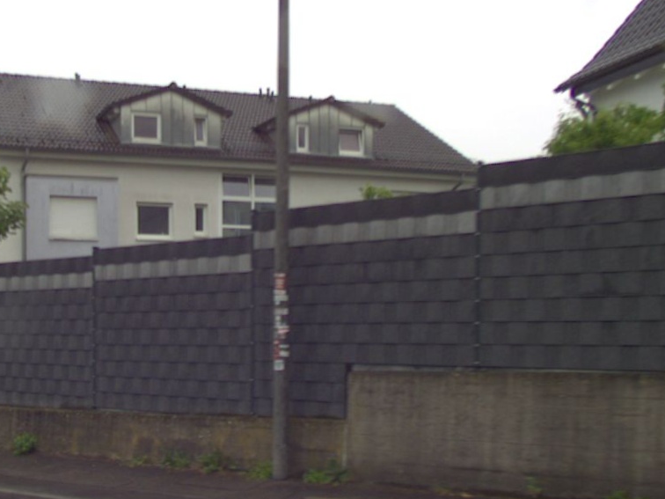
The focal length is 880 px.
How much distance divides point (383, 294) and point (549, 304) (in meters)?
1.55

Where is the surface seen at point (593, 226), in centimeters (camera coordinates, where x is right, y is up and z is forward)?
(213, 16, 809)

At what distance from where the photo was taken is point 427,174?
30540mm

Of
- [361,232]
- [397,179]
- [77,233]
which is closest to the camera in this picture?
[361,232]

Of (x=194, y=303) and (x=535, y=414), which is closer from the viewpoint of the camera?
(x=535, y=414)

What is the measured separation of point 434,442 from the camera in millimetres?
8468

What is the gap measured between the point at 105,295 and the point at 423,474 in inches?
184

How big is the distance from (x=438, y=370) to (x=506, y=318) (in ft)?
2.58

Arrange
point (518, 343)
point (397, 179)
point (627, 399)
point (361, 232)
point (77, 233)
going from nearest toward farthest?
point (627, 399)
point (518, 343)
point (361, 232)
point (77, 233)
point (397, 179)

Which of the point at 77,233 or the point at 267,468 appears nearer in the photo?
the point at 267,468

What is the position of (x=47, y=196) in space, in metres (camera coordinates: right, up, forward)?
(-8.13, 1.55, 24.40)

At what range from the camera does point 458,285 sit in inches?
339

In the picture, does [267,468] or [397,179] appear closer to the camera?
[267,468]

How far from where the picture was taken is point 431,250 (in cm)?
879

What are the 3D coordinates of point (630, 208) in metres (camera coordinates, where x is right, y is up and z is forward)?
(2.37, 0.30, 7.98)

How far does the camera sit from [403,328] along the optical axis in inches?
347

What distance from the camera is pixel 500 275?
8.42 metres

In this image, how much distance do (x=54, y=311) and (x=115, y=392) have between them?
62.1 inches

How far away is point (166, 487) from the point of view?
9304mm

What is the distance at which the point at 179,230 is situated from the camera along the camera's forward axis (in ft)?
87.9

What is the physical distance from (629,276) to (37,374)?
7487 mm

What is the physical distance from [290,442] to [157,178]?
1862 cm

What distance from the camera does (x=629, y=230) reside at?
313 inches
